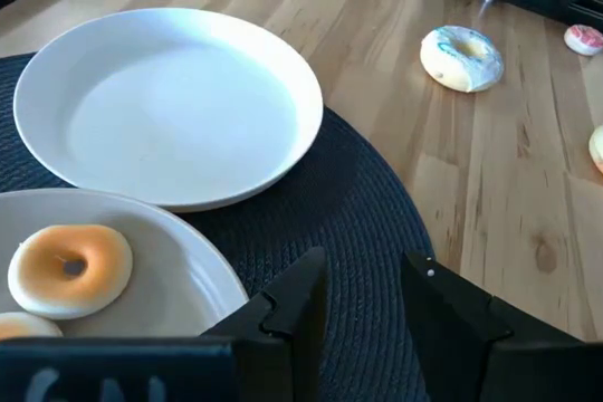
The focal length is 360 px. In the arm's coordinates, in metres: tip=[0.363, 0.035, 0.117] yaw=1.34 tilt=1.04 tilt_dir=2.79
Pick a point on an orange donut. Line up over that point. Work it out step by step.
Orange donut: pixel (69, 266)
Going straight down, the gripper lands at: (316, 367)
Gap right in the image: about -0.127 m
Gap up in the image: about 0.032 m
Image right, in the arm's axes = (cos(yaw), sin(yaw)) = (cos(1.34), sin(1.34)) = (0.229, 0.973)
Image up, in the arm's axes = (-sin(yaw), cos(yaw)) = (-0.973, 0.229)
Move = gap right * image right + gap up * image up = -0.127 * (0.229, 0.973) + 0.032 * (-0.973, 0.229) = (-0.060, -0.116) m
Goal = tip + move = (0.363, 0.035) + (-0.060, -0.116) = (0.303, -0.081) m
Length of the move = sqrt((-0.060)^2 + (-0.116)^2) = 0.131 m
Lined up already (within 0.02 m)? 0.131 >= 0.02, so no
